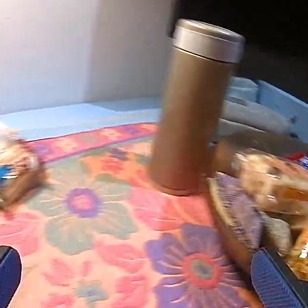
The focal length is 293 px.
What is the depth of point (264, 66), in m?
0.73
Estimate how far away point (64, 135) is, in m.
0.41
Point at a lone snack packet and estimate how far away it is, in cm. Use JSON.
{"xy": [5, 171], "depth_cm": 28.8}
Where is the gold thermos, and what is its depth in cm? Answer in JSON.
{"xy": [192, 111], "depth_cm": 30.1}
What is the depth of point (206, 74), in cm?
27.6
